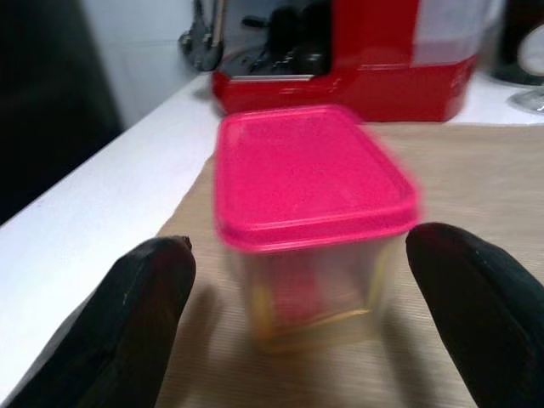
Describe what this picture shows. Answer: A clear container with a bright pink lid sits on a brownish mat between two dark gripper fingers, with a red appliance-like object on the white surface behind it.
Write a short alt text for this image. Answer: Dark gripper fingers on either side of a clear, pink-lidded container on a countertop.
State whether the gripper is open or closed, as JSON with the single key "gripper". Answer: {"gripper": "open"}
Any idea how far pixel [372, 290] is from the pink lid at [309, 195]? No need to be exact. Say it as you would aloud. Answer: two inches
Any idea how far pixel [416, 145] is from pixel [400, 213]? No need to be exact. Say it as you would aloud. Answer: eight inches
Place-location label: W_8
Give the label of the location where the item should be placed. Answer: W_8
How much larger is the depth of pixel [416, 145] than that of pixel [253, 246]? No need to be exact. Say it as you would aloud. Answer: seven inches
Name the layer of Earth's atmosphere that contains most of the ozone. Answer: The stratosphere
